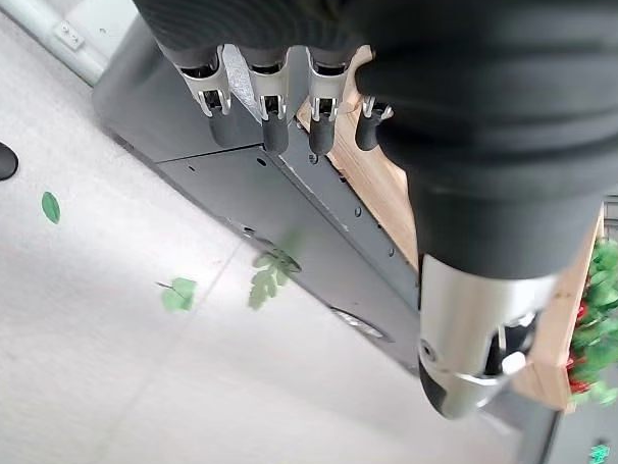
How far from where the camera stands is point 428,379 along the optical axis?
0.09 metres

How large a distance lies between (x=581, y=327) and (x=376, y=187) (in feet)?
2.09

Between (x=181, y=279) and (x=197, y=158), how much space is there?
1.010 feet

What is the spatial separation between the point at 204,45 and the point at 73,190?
575mm

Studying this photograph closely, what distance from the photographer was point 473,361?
78 millimetres

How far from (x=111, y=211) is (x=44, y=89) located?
0.20 meters

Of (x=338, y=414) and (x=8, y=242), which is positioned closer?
(x=8, y=242)

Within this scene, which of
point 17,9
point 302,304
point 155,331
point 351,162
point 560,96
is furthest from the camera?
point 302,304

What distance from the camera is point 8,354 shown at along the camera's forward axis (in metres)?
0.50

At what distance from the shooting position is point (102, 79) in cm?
52.8

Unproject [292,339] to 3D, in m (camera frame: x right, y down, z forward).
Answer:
(-0.048, 0.309, 0.903)

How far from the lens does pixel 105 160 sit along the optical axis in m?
0.56

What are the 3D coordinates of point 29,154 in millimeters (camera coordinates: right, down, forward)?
(-425, -117, 500)

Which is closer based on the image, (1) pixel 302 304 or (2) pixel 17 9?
(2) pixel 17 9

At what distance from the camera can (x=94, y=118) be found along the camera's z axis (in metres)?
0.55

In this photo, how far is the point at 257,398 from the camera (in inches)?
32.83

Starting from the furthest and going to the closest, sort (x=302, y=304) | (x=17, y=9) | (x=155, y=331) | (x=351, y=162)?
(x=302, y=304) → (x=155, y=331) → (x=17, y=9) → (x=351, y=162)

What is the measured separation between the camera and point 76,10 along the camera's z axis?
0.53 meters

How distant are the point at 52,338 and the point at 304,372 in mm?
636

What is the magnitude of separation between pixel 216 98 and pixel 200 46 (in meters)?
0.05

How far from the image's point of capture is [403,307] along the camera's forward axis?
51.2cm

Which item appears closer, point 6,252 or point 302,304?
point 6,252

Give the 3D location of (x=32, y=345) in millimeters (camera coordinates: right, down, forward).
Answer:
(-451, 185, 517)
